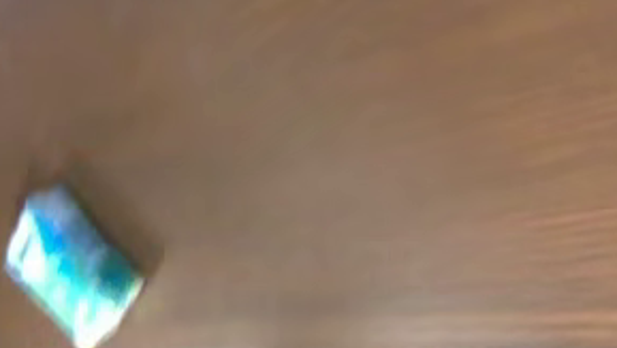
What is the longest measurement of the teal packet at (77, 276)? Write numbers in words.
eight centimetres

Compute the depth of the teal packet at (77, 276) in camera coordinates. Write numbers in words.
thirty-seven centimetres

